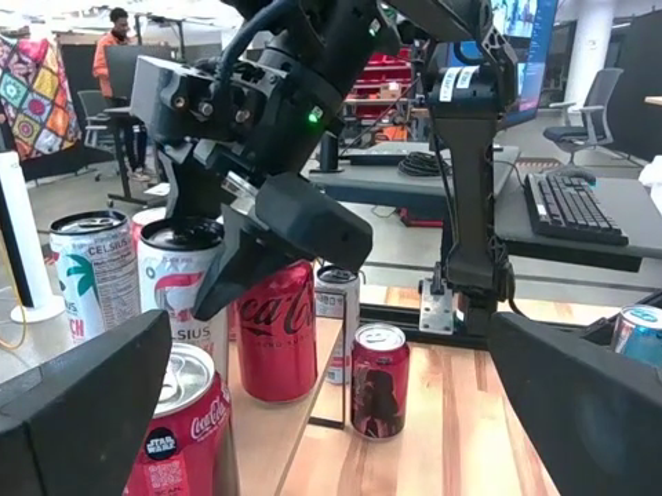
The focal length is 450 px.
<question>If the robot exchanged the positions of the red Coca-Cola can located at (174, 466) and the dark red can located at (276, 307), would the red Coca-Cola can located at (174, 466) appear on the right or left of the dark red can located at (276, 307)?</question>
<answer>right</answer>
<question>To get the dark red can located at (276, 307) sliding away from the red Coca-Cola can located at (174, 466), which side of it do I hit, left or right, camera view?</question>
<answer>left</answer>
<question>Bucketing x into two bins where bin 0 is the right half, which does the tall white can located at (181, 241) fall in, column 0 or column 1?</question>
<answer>column 1</answer>
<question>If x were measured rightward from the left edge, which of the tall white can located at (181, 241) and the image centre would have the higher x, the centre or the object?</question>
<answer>the centre</answer>
